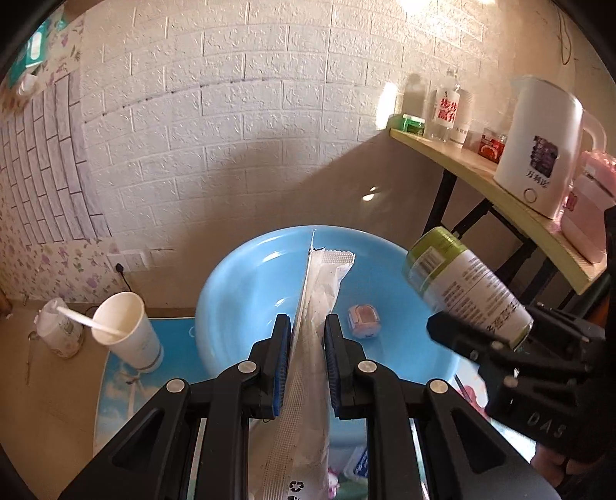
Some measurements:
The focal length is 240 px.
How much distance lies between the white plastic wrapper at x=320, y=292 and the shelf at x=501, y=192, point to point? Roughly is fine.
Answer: About 33 centimetres.
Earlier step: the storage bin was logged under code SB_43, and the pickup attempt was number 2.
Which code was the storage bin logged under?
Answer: The storage bin was logged under code SB_43.
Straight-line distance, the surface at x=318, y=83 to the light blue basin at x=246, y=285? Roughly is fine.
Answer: About 50 centimetres.
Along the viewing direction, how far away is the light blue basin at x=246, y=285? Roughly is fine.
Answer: About 26 centimetres.
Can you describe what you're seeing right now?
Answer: A black gripper is around a long white wrapper in front of a blue basin, with another black gripper holding a labelled container on the right, a paper cup on the left, and a wooden shelf against a white brick-patterned wall.
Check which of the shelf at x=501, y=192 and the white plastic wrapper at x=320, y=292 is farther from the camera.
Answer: The shelf.
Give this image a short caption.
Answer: Two grippers working over a blue basin
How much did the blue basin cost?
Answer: I can't tell what the basin cost from a photo.
